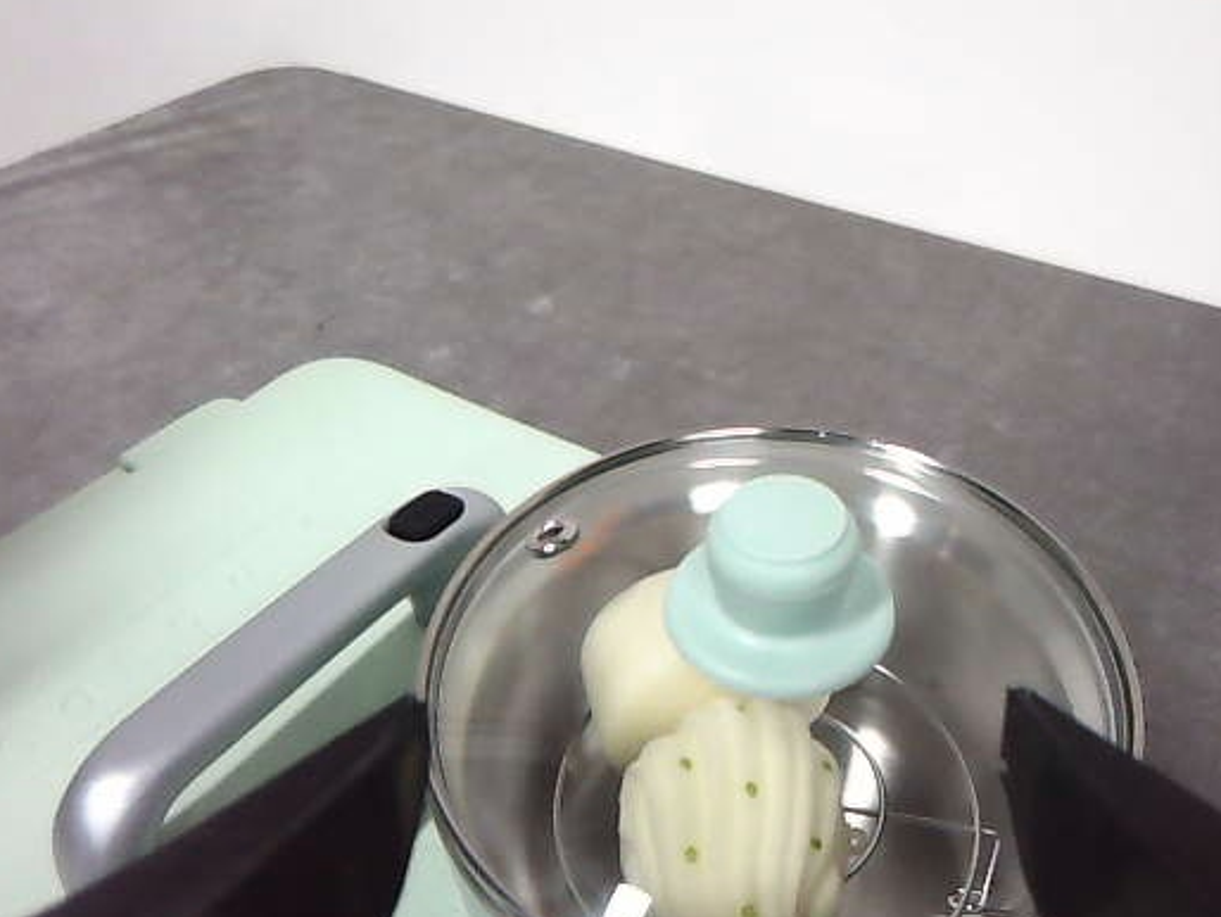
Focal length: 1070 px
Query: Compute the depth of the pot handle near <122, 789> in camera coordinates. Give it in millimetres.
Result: Depth: 237 millimetres.
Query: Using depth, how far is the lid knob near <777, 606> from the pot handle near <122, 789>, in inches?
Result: 6.0 inches or so.
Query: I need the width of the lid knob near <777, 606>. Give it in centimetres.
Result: About 4.2 centimetres, judging by the image.
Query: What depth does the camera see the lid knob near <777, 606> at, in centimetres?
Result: Its depth is about 20.7 centimetres.
